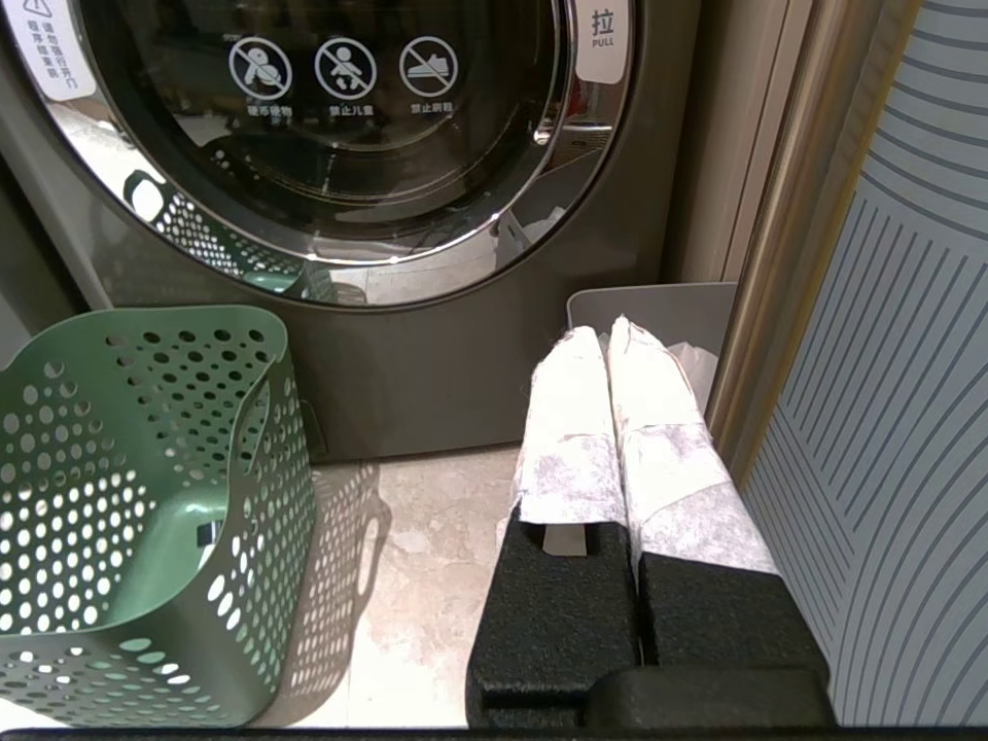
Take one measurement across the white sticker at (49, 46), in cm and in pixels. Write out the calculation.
True size ≈ 4.9 cm
Edges: (22, 56), (76, 37)
Apparent size = √((76 - 22)² + (56 - 37)²) = 57 px
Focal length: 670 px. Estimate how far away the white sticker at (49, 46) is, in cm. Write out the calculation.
Distance from the camera = focal length × true size / apparent size = 670 × 4.9 / 57 = 57.6 cm
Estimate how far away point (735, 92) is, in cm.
67.2
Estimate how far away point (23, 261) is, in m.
0.719
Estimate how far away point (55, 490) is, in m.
0.710
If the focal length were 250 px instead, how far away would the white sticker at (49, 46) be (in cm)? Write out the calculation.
Distance from the camera = focal length × true size / apparent size = 250 × 4.9 / 57 = 21.5 cm
